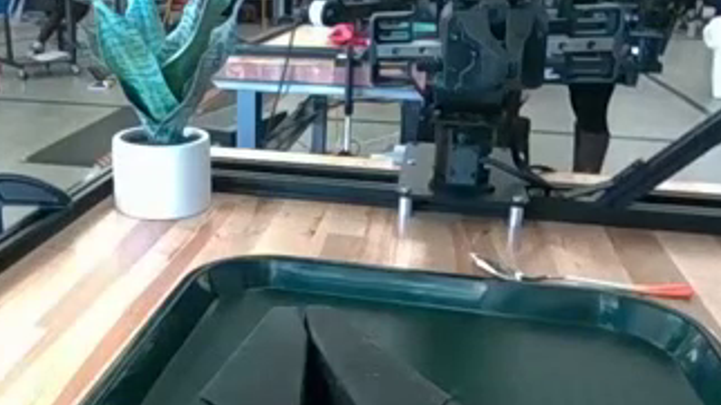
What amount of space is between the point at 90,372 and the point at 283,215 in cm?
31.7

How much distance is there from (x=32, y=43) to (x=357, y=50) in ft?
14.106

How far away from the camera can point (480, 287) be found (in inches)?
21.62

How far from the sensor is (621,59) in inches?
23.10

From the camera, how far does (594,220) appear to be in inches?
29.35

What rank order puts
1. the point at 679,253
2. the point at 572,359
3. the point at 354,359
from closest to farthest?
the point at 354,359 < the point at 572,359 < the point at 679,253

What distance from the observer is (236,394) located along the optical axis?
0.241 ft

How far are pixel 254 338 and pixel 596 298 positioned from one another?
0.487 m

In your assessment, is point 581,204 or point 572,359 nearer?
point 572,359

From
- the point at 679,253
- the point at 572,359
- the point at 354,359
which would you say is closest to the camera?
the point at 354,359

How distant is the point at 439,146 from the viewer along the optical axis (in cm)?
75.4

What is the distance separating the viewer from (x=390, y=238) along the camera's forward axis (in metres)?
0.677

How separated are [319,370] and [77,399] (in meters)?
0.364

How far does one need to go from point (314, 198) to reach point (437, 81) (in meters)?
0.174

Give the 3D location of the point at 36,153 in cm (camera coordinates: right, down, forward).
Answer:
(-183.1, -28.2, 389.0)

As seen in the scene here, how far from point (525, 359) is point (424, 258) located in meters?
0.171

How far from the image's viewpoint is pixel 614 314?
1.763 ft

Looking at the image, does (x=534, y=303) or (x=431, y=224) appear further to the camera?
(x=431, y=224)

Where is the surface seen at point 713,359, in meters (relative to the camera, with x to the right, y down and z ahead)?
(0.205, 0.093, 0.464)

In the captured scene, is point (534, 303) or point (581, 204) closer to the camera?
point (534, 303)

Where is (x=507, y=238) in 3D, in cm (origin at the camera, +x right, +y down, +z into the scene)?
(13.1, 3.3, 69.5)

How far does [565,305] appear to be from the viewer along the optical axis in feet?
1.781

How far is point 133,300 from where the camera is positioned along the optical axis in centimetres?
52.2
